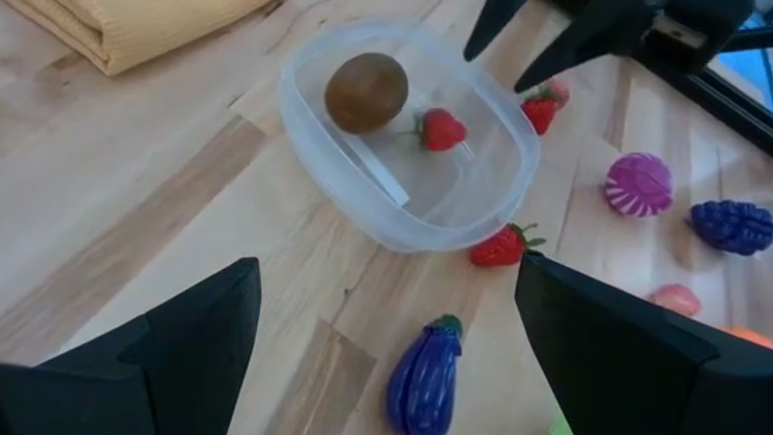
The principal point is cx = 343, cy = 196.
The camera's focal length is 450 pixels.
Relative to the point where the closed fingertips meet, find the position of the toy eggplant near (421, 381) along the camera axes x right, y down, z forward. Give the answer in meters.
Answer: [0.029, 0.073, 0.116]
